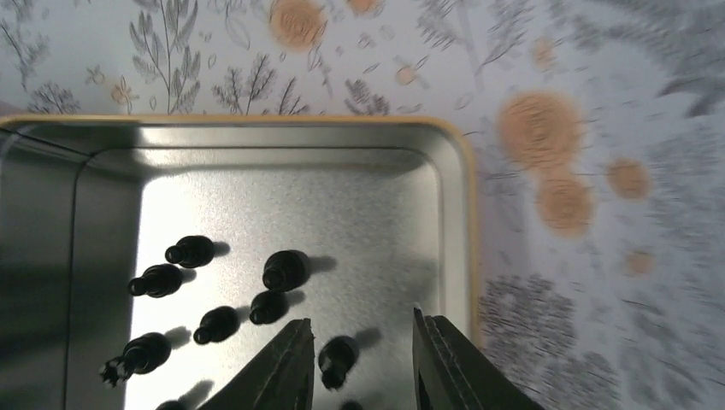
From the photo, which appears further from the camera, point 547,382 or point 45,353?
point 547,382

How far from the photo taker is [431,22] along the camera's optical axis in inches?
7.80

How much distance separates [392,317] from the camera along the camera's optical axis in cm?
18.3

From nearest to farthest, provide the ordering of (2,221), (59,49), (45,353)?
(2,221)
(45,353)
(59,49)

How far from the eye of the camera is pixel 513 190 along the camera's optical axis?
0.637 feet

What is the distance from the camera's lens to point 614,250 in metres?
0.195

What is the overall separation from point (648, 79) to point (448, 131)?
0.149 meters

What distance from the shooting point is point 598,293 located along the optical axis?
193 mm

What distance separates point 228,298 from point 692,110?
26.9cm

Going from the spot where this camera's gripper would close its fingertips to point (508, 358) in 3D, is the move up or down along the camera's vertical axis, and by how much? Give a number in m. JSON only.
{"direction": "down", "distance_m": 0.043}

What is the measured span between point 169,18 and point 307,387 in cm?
19.8

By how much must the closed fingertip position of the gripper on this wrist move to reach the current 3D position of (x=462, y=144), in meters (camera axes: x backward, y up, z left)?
(-0.043, 0.058, -0.035)

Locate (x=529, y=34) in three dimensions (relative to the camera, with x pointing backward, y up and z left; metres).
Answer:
(-0.200, 0.096, -0.091)

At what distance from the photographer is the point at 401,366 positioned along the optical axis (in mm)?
182

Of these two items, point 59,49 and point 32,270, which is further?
point 59,49

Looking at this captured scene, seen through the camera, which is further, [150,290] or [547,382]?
[547,382]

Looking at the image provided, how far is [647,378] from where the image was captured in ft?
0.626

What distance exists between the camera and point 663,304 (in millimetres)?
194

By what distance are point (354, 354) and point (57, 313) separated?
0.140 m

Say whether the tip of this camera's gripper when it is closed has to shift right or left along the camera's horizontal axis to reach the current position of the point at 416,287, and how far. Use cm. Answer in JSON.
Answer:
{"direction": "right", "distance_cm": 2.5}

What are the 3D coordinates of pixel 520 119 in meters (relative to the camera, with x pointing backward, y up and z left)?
(-0.197, 0.048, -0.084)

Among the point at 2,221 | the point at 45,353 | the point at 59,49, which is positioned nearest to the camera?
the point at 2,221

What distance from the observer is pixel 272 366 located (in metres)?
0.067

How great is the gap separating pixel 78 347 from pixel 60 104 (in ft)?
0.399

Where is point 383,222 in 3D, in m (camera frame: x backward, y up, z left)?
(-0.186, -0.007, -0.010)

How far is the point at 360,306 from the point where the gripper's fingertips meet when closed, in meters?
0.089

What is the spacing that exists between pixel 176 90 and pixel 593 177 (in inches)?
8.90
